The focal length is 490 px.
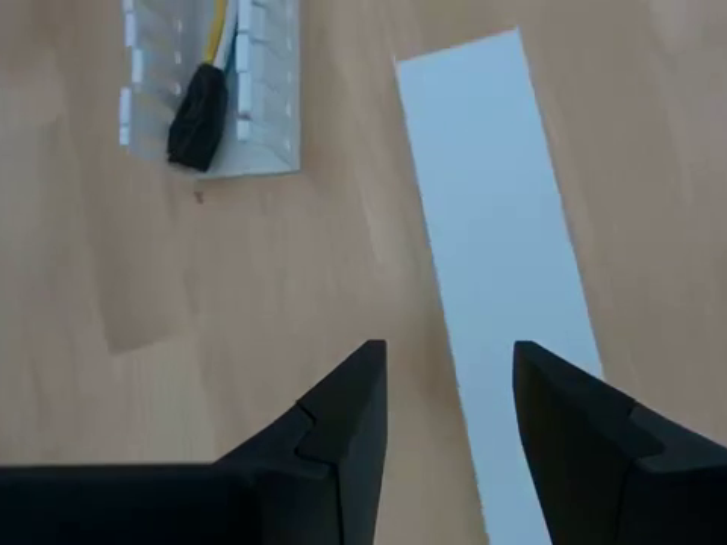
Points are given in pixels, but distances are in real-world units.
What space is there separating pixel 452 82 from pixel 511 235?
68mm

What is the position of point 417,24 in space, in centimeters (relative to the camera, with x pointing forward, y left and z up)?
(20.9, -2.3, 10.6)

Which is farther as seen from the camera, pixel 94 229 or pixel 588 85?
pixel 94 229

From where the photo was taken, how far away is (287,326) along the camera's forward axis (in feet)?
0.690

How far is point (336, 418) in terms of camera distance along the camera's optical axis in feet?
0.225

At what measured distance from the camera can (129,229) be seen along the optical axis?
0.232m

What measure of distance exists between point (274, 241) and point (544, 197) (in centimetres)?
11.3

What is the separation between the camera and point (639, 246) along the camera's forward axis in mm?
180

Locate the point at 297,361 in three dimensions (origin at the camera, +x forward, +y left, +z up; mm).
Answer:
(208, 27, -37)

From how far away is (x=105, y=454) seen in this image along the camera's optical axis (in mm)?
225

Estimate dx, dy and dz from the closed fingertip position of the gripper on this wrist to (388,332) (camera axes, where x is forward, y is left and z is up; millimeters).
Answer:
(92, 8, -5)

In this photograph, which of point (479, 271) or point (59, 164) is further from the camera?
point (59, 164)

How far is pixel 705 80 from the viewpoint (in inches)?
7.07

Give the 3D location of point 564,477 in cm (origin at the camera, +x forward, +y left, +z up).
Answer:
(7.7, -3.2, -3.3)

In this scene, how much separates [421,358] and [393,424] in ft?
0.095

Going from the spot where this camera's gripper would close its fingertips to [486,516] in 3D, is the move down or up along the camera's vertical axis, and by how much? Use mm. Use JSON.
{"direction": "down", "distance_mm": 75}

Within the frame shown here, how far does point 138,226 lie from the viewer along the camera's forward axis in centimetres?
23.1

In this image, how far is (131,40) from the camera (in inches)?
8.06

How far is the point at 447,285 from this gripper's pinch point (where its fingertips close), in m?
0.090

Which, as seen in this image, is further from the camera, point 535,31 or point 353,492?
point 535,31

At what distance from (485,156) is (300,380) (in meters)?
0.119

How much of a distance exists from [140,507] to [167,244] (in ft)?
0.672

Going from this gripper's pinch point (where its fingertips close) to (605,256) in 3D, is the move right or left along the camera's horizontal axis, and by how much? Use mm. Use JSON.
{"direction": "right", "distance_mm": 75}

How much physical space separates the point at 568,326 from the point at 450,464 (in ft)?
0.231

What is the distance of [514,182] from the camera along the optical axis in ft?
0.634

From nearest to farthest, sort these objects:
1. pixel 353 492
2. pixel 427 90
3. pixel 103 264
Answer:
pixel 353 492 → pixel 427 90 → pixel 103 264

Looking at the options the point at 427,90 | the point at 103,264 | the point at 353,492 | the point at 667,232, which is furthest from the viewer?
the point at 103,264
